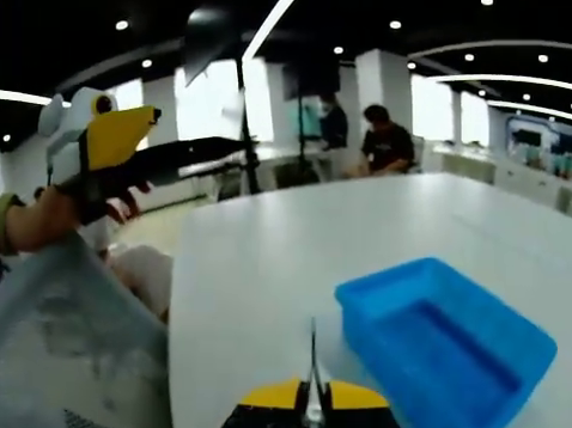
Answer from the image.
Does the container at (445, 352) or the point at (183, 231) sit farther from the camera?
The point at (183, 231), I'd say.
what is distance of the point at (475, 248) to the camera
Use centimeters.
The camera is 34.7 centimeters from the point at (475, 248).
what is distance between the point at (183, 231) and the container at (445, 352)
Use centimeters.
Around 56.2 centimeters, point to point.
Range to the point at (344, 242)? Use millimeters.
Maybe 417 millimeters.
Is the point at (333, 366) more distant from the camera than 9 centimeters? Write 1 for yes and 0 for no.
1
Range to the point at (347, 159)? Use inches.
Roughly 95.3 inches from the viewpoint.
